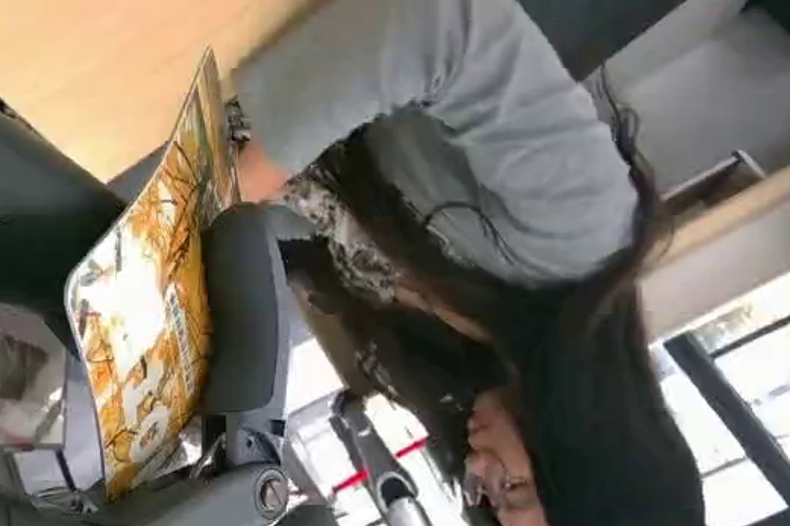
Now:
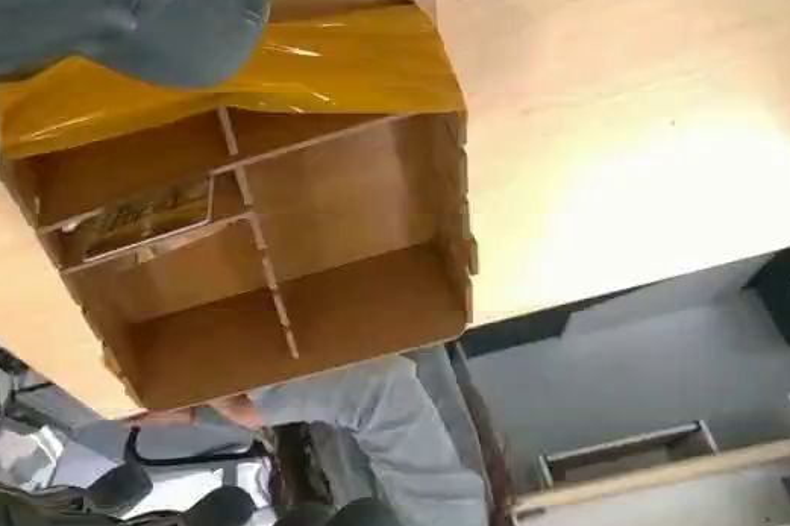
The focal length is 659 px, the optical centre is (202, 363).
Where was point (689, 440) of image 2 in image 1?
[729, 178]
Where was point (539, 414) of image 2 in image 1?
hidden
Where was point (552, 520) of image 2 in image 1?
hidden
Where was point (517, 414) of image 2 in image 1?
hidden
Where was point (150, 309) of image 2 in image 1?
out of view
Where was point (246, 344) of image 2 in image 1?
out of view
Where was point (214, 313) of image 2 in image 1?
out of view
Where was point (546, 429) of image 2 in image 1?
hidden
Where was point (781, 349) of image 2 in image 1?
out of view
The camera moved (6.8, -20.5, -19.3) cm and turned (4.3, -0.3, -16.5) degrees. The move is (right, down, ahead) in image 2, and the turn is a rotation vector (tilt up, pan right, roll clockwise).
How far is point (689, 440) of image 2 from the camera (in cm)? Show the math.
In image 1: (729, 178)
Lens distortion: too large to triangulate
Estimated depth ≈ 232.1 cm
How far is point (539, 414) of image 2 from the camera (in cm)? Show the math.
In image 1: hidden, so can't triangulate
Estimated depth ≈ 294.5 cm
